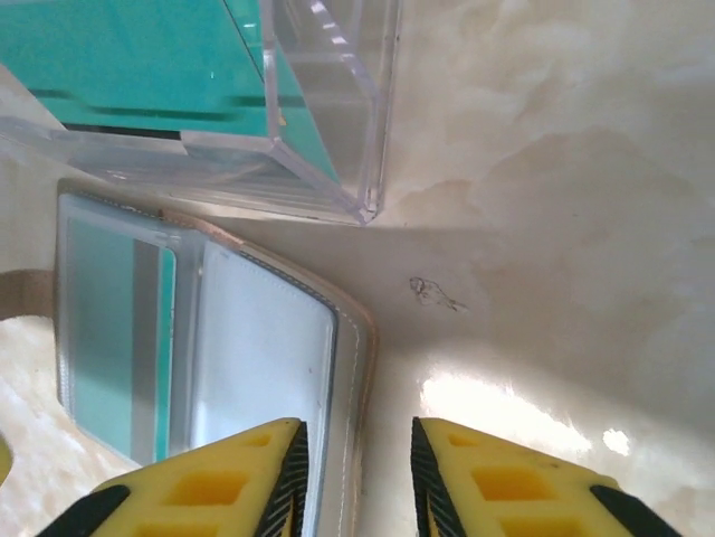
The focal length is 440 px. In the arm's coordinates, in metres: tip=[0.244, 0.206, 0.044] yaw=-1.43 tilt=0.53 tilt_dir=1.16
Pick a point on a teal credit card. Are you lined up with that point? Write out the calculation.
Teal credit card: at (120, 274)
Where the gripper would land: (415, 378)
Error right in the picture ≈ -0.107 m
Error up in the picture ≈ 0.023 m
Picture right, in the arm's axes = (cos(yaw), sin(yaw)) = (cos(-1.43), sin(-1.43)) = (0.140, -0.990)
Picture up, in the arm's axes = (-sin(yaw), cos(yaw)) = (0.990, 0.140)
Move = error right * picture right + error up * picture up = -0.107 * (0.140, -0.990) + 0.023 * (0.990, 0.140) = (0.008, 0.109) m
New position = tip + move = (0.244, 0.206) + (0.008, 0.109) = (0.252, 0.315) m
Distance to move = sqrt(0.008^2 + 0.109^2) = 0.109 m
Lined up (within 0.02 m)? 0.109 >= 0.02, so no
